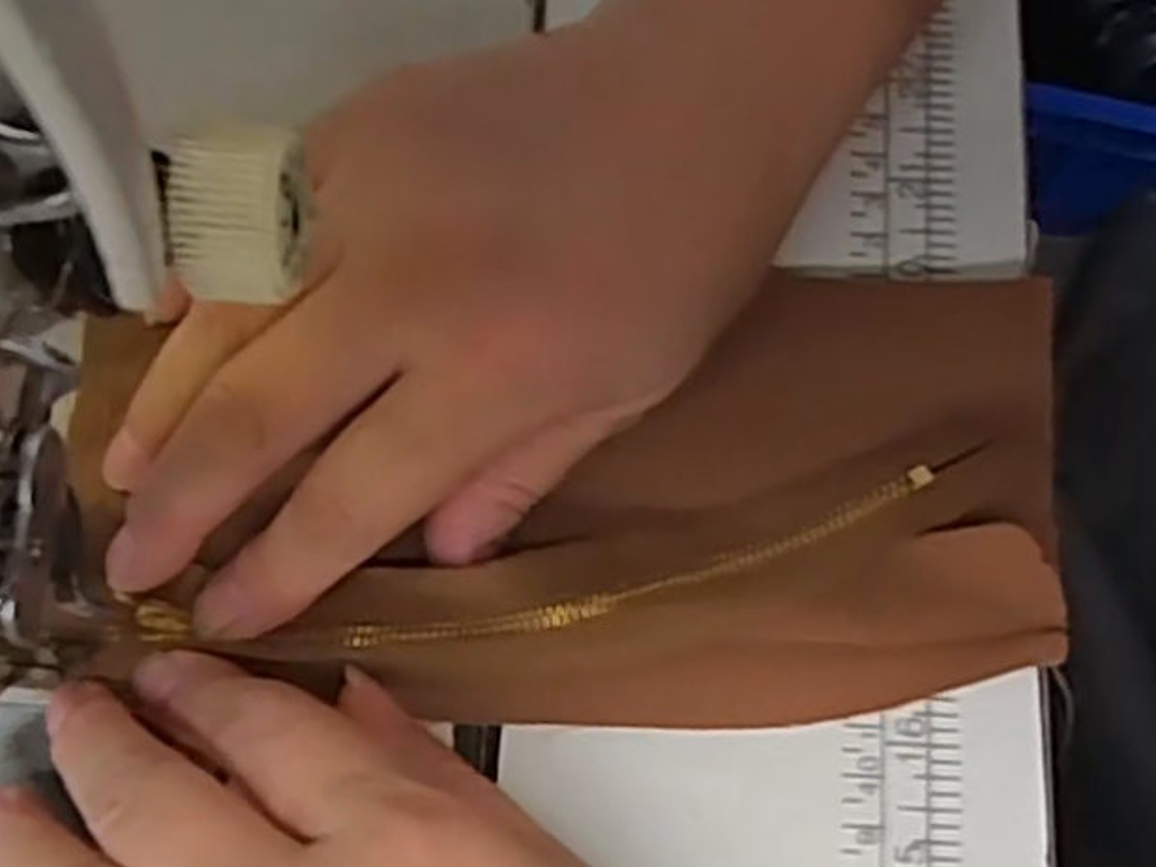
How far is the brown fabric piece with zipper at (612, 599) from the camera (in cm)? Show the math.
Edge pixels: (84, 528), (1050, 480)
Real span ≈ 20.0 cm
Span in pixels = √((1050 - 84)² + (528 - 480)²) = 967 px
Focal length ≈ 1220 px
Depth = focal length × real span / span in pixels = 1220 × 20.0 / 967 = 25.2 cm
